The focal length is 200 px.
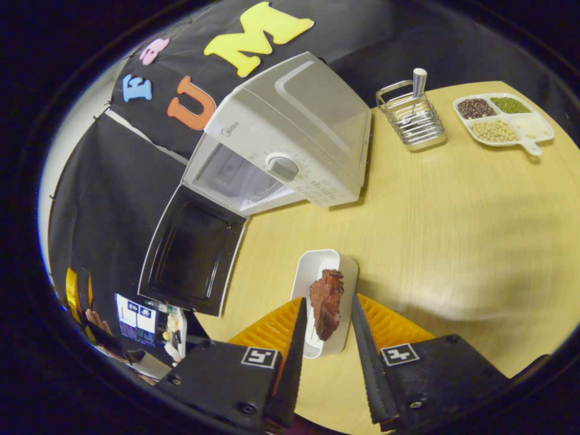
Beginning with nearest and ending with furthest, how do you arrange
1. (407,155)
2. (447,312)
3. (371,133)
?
1. (447,312)
2. (407,155)
3. (371,133)

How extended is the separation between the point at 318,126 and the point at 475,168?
0.226 metres

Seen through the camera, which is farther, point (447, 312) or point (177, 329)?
point (177, 329)

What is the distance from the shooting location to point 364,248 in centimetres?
25.1

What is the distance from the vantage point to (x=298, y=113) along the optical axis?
8.41 inches

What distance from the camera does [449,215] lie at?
17.3 cm

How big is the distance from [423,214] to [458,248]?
0.227ft

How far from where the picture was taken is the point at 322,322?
12.7cm

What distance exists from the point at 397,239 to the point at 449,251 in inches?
2.86

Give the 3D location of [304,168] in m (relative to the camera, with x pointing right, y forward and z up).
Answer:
(0.018, 0.245, 0.072)

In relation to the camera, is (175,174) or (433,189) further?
(175,174)

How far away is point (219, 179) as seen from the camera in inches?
21.35

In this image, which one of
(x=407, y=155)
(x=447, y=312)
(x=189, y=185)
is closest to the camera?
(x=447, y=312)

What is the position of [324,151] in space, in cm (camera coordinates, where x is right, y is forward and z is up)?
(4.2, 23.6, 9.8)

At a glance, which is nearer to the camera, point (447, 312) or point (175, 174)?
point (447, 312)

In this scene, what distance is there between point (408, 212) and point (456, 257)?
3.79 inches

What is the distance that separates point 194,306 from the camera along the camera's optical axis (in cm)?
42.3

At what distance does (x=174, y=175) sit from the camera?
3.310ft

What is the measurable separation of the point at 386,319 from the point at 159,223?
1.693 ft

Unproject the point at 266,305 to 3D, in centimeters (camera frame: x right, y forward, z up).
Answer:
(-5.3, 34.9, -19.7)

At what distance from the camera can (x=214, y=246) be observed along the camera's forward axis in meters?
0.519

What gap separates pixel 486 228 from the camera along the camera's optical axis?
0.128 m

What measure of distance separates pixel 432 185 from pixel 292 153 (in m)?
0.193
